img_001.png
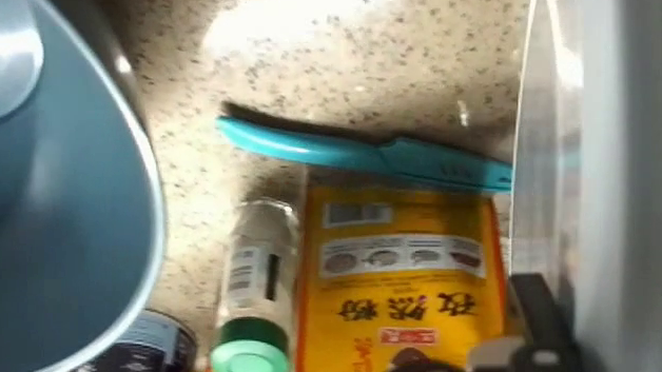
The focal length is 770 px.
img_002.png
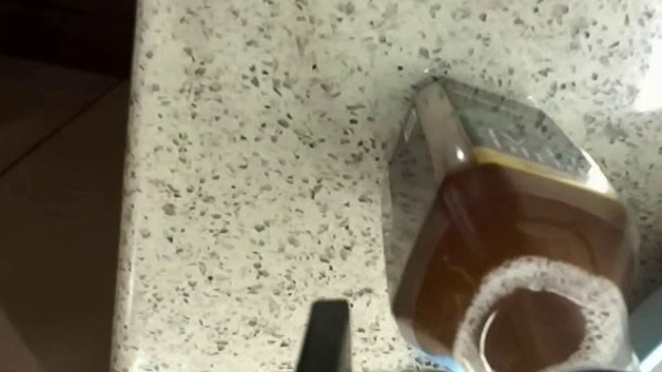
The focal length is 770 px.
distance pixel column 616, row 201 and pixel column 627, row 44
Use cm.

12.5 cm.

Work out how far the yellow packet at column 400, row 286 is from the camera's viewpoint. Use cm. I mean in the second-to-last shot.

42.3 cm.

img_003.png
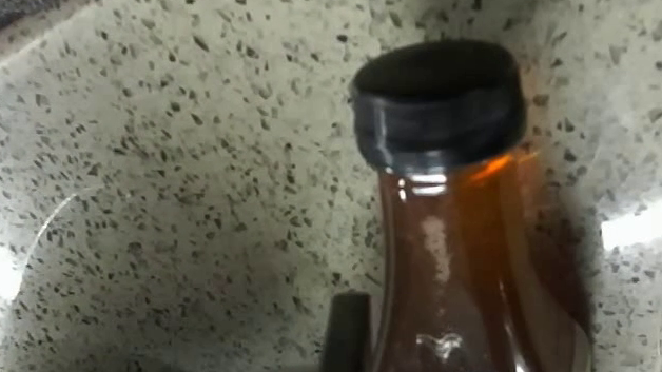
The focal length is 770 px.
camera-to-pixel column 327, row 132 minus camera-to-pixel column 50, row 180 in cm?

-5.1 cm.

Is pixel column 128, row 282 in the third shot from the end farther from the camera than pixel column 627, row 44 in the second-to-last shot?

Yes.

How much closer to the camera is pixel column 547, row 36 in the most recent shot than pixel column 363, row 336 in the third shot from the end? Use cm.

20.3 cm.

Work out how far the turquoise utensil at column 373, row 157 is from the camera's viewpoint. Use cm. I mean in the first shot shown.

45.5 cm.

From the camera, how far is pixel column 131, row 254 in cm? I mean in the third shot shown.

29.3 cm.

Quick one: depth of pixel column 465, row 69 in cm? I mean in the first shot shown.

42.2 cm.

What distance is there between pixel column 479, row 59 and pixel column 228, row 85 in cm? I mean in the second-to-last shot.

10.4 cm.

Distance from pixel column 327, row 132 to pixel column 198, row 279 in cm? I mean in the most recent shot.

8.5 cm.

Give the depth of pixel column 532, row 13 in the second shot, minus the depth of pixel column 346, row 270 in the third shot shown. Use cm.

5.2 cm.

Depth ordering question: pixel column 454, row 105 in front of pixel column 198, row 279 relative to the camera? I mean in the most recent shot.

Yes.

